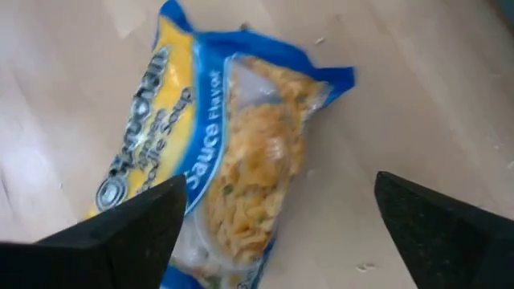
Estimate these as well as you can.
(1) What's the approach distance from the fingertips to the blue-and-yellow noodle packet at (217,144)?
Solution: 0.015 m
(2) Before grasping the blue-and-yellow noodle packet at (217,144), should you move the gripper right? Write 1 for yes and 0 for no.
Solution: 0
